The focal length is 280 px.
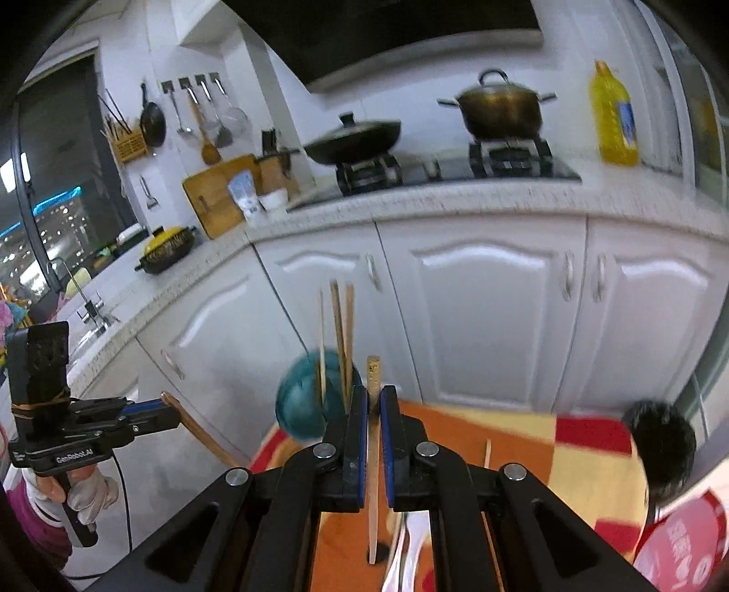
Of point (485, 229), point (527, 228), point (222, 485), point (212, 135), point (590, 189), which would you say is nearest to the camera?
point (222, 485)

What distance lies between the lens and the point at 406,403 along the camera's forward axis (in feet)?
1.440

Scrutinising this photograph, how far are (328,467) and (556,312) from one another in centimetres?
60.7

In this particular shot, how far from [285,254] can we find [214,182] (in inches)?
20.23

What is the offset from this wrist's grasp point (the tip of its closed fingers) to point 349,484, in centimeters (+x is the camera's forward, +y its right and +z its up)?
(-6.0, -0.6, -0.8)

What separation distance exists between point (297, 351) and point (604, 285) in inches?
39.08

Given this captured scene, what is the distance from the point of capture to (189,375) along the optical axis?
664 mm

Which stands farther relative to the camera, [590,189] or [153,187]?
[153,187]

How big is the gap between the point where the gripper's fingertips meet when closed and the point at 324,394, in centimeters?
26.4

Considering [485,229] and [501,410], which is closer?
[485,229]

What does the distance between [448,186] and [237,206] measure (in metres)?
0.867

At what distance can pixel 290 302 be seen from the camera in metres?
0.923

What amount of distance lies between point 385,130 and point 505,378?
30.34 inches

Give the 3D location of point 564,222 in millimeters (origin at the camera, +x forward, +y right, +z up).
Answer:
(390, 354, 182)

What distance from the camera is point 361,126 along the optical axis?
24.44 inches

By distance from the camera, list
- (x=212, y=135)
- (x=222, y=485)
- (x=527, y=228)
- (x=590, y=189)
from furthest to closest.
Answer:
1. (x=212, y=135)
2. (x=527, y=228)
3. (x=590, y=189)
4. (x=222, y=485)

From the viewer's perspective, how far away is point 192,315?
668 mm

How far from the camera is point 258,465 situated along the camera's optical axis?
0.410 m

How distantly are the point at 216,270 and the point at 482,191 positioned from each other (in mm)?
703

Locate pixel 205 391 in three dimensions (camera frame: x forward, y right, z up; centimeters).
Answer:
(71.0, -47.6, -20.0)

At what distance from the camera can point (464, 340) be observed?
27.13 inches

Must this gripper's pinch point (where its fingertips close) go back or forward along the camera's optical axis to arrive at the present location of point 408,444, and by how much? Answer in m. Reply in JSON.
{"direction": "back", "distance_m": 0.044}

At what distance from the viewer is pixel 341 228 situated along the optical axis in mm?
635

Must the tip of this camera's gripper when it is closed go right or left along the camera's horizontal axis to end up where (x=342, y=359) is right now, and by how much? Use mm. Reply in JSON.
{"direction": "left", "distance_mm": 32}

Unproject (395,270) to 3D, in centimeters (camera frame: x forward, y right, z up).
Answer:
(64.8, 6.6, 12.5)

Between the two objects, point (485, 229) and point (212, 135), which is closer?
point (485, 229)

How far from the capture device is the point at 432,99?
74.7 cm
